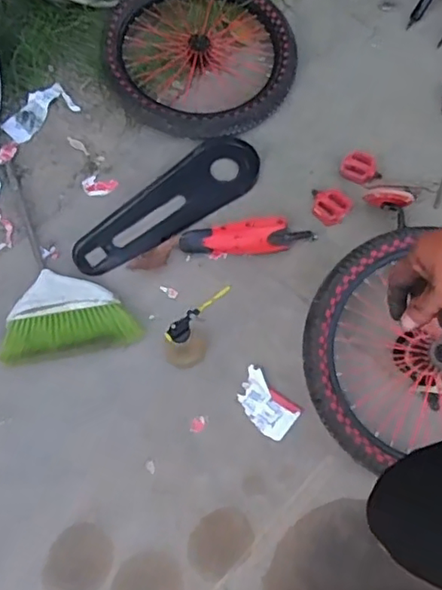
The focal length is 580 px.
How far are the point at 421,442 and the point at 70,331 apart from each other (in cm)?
71.6

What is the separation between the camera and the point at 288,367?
1214 mm

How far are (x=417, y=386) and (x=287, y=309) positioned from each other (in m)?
0.303

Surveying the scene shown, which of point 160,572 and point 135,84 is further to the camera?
point 135,84

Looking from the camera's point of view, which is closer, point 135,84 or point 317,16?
point 135,84

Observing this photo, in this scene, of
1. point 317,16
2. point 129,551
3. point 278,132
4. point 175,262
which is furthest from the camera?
point 317,16

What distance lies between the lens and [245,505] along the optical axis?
1131 millimetres

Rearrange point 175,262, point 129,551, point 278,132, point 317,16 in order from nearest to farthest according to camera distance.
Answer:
point 129,551, point 175,262, point 278,132, point 317,16

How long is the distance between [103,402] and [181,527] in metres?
0.276

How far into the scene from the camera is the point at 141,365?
1164mm

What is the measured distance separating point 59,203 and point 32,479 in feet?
2.014

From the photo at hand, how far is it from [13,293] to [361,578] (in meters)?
0.879

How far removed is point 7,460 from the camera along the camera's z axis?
1.123 meters

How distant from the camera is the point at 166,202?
134.2cm

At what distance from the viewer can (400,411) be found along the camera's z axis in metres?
1.135

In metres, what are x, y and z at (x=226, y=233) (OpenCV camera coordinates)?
(0.011, -0.139, 1.299)

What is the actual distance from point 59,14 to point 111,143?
0.413 metres

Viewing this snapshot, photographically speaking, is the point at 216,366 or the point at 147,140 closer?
the point at 216,366

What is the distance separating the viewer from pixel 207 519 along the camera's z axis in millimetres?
1114

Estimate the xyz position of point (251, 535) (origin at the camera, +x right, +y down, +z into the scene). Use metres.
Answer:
(0.056, 0.448, 1.111)

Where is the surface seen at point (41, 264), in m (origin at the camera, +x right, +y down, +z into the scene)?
(-0.397, -0.069, 1.273)

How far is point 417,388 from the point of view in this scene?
114.1 centimetres

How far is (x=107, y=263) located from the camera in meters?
1.268
